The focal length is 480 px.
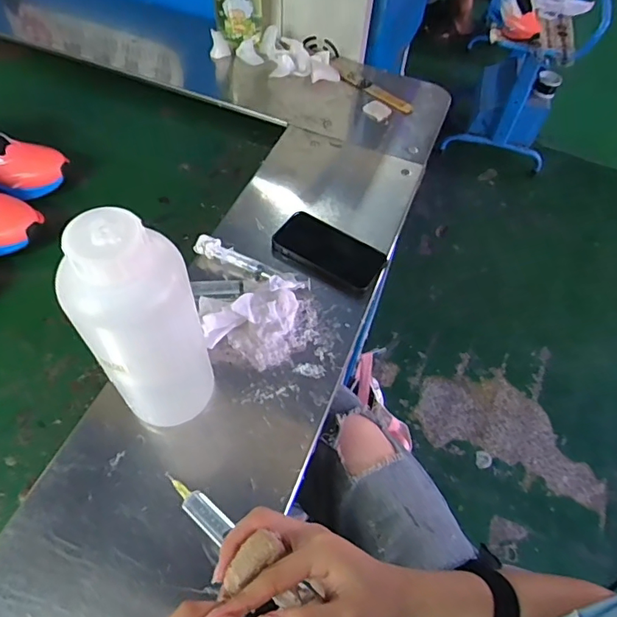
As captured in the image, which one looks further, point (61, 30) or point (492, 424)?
point (492, 424)

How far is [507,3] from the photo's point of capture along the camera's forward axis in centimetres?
153.5

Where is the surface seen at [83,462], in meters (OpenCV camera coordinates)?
(-0.226, 0.154, 0.485)

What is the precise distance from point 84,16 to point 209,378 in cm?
100.7

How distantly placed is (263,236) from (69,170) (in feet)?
1.230

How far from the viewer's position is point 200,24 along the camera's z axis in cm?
98.2

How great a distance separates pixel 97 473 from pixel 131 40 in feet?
3.269

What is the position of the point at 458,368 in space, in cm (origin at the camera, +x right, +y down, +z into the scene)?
(44.3, 17.6, 141.5)

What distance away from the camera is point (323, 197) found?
72.6 cm

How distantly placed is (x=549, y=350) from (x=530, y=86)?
3.005ft

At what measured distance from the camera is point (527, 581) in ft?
1.265

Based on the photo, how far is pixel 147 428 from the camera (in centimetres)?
50.8

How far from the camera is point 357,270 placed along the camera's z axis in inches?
24.79

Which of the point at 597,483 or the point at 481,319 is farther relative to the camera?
the point at 481,319

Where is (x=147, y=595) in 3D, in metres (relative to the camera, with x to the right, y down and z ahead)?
(-0.142, 0.253, 0.423)

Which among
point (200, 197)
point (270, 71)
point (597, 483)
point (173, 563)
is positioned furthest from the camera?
point (597, 483)

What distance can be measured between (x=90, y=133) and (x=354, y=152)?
0.477m

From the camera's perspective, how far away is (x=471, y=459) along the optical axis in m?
1.252

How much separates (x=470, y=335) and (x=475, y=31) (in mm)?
1563

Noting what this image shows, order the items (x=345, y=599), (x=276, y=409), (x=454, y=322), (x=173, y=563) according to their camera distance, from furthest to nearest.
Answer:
1. (x=454, y=322)
2. (x=276, y=409)
3. (x=173, y=563)
4. (x=345, y=599)

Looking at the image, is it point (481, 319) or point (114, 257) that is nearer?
point (114, 257)

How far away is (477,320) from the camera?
58.18 inches

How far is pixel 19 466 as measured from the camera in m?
0.505
